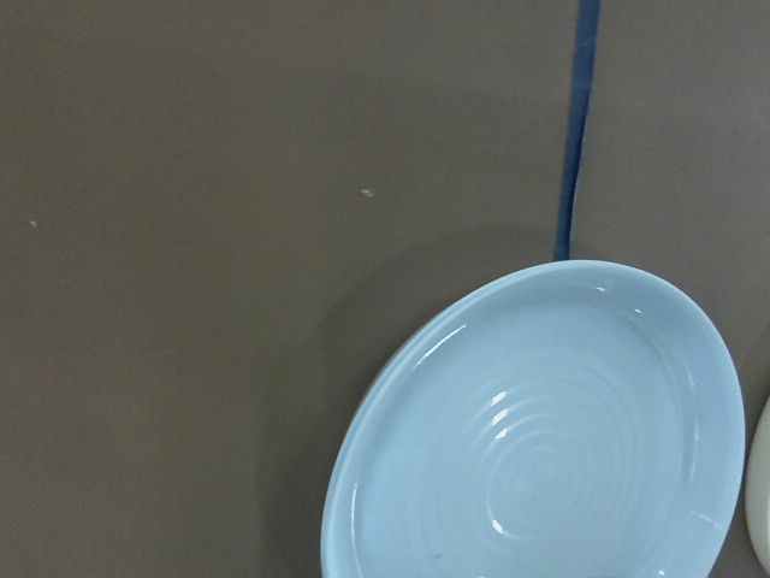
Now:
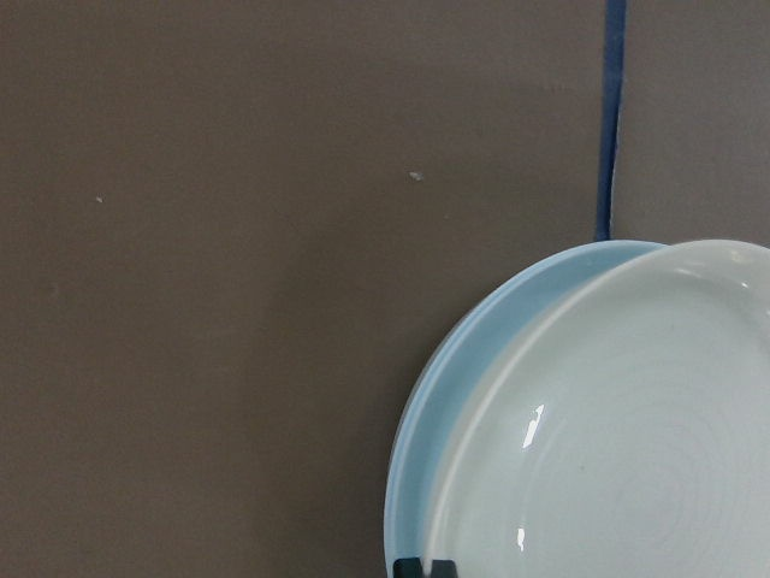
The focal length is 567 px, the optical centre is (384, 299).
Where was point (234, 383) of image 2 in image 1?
[178, 402]
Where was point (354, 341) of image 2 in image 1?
[301, 359]
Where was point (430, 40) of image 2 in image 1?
[385, 50]
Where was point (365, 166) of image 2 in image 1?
[314, 184]
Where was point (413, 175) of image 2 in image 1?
[365, 192]
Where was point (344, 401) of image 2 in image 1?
[291, 417]
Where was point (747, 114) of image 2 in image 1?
[723, 123]
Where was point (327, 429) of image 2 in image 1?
[274, 444]
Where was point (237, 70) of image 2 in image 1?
[178, 86]
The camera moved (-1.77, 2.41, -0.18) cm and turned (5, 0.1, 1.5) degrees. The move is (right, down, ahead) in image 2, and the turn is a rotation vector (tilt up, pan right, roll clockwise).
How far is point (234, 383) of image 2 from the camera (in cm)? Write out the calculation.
In image 1: (178, 402)
Lens distortion: small
Corrected for the turn = (178, 402) rotated by (-5, -0.1, -1.5) degrees = (176, 460)
Parallax in y = 460 - 383 = 77 px
Pixels from centre = 460 - 299 = 161 px
Depth = (focal length * move down - pixels from centre * move ahead) / parallax = (567 * 2.41 - 161 * (-0.18)) / 77 = (1366.47 - (-28.98)) / 77 = 1395.45 / 77 = 18.1 cm
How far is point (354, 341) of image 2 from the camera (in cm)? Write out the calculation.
In image 1: (301, 359)
Lens distortion: small
Corrected for the turn = (301, 359) rotated by (-5, -0.1, -1.5) degrees = (301, 412)
Parallax in y = 412 - 341 = 71 px
Pixels from centre = 412 - 299 = 113 px
Depth = (focal length * move down - pixels from centre * move ahead) / parallax = (567 * 2.41 - 113 * (-0.18)) / 71 = (1366.47 - (-20.34)) / 71 = 1386.81 / 71 = 19.5 cm
